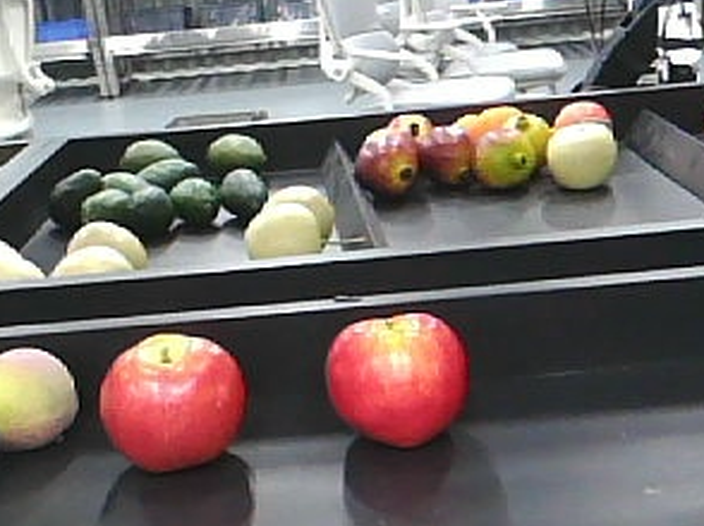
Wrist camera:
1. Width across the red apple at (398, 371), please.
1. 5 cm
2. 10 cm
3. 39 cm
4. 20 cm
2
